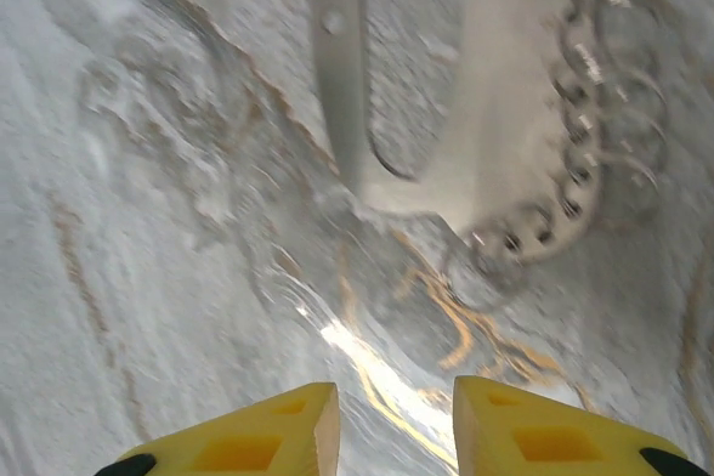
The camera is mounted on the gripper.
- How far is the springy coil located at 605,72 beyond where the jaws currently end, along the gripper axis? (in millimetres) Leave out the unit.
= 53
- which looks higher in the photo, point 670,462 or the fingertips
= the fingertips
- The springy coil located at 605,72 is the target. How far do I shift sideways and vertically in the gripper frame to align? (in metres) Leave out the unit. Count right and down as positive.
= +0.053, -0.055
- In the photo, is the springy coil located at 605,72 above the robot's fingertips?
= yes
